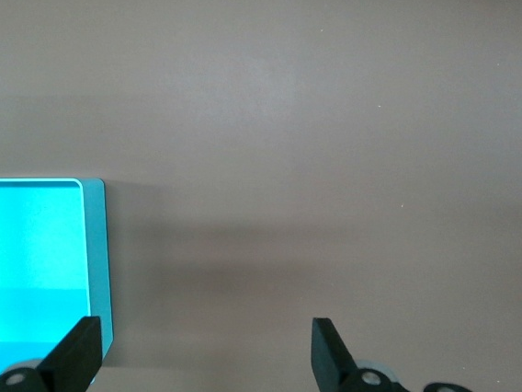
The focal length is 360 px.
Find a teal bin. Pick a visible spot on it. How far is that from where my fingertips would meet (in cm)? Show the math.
Where the fingertips would meet: pixel (208, 325), depth ≈ 16.4 cm
Teal bin: pixel (22, 267), depth ≈ 62.7 cm
Ahead = object depth − fingertip depth = 62.7 − 16.4 = 46.3 cm
Right of the fingertips ≈ -35.9 cm
Down from the fingertips ≈ 7.3 cm
Straight-line distance = √(ahead² + right² + down²) = √(46.3² + (-35.9)² + 7.3²) = 59.0 cm
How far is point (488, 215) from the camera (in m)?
0.59
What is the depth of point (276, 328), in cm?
63.2
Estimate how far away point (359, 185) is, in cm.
58.7
